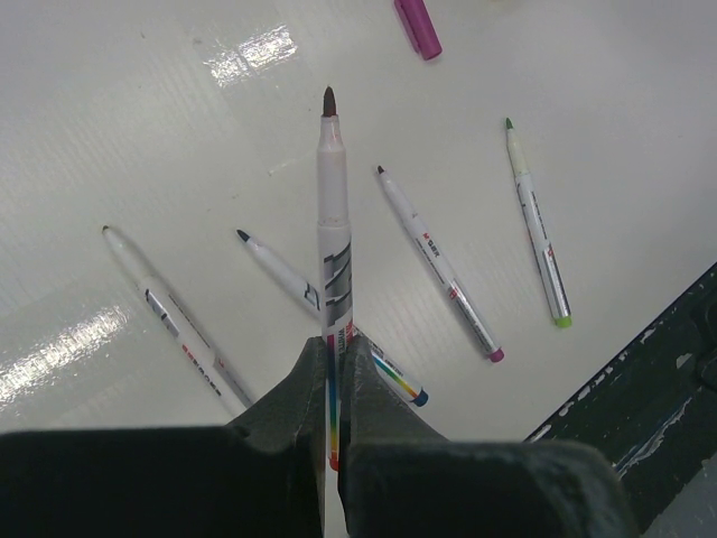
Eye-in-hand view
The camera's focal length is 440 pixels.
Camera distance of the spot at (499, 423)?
10.4 inches
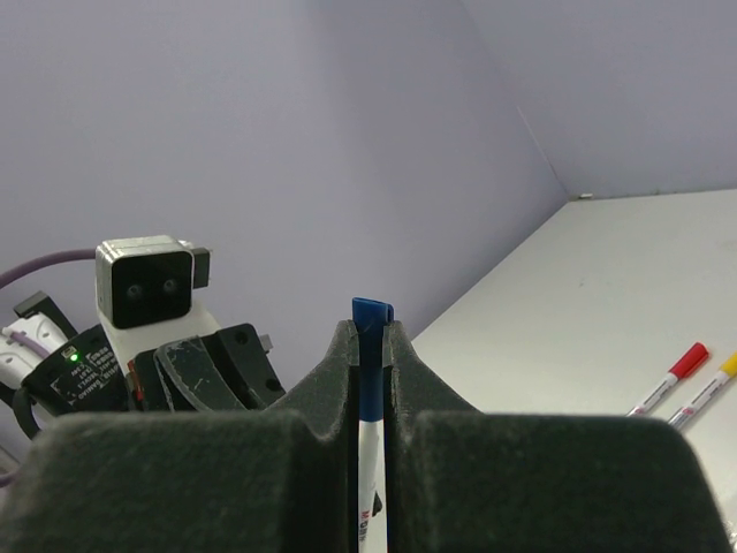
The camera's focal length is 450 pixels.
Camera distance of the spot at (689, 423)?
14.5 inches
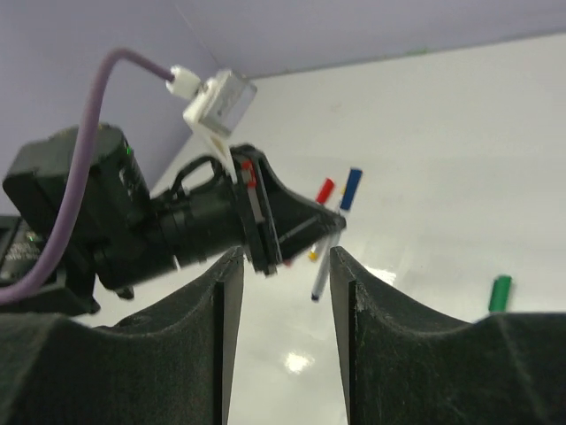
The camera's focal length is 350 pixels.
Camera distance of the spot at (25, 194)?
7.7 inches
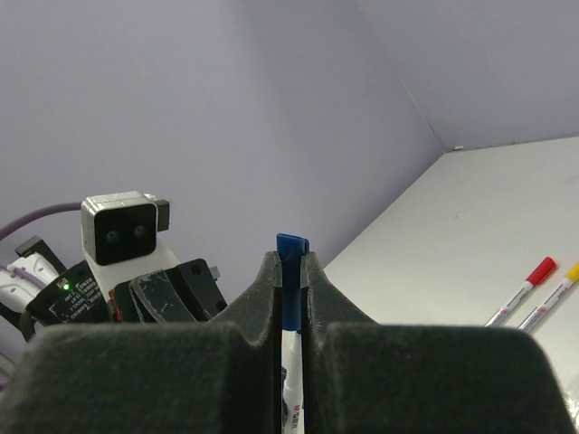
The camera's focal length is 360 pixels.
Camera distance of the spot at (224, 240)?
30.5 inches
